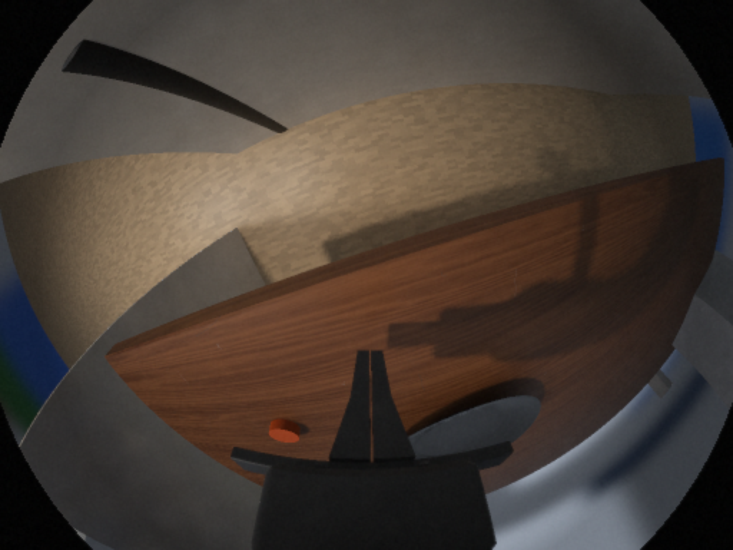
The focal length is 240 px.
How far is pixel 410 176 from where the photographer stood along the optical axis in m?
0.80

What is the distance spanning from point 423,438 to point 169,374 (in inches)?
10.74

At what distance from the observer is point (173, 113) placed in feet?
0.78

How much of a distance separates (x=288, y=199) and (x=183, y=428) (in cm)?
76.3

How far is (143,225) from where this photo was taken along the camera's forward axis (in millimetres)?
766

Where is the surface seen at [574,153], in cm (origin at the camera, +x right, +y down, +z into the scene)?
(101.5, -59.0, 75.6)

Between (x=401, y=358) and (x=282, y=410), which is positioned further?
(x=282, y=410)

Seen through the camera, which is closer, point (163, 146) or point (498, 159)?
point (163, 146)

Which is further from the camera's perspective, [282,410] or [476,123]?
[476,123]

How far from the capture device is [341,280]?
0.13 m

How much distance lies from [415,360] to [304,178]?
77.5cm

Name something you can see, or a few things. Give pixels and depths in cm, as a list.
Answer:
- cap (284, 430): 18.2 cm
- plate (477, 427): 22.4 cm

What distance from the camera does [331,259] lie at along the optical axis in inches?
36.14

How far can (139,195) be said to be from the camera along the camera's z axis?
0.70 m

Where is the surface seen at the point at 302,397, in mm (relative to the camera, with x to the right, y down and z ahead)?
(-53, 101, 177)

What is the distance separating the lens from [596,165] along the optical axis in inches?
30.47

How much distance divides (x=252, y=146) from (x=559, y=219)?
896 mm

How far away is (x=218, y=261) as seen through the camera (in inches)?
26.04
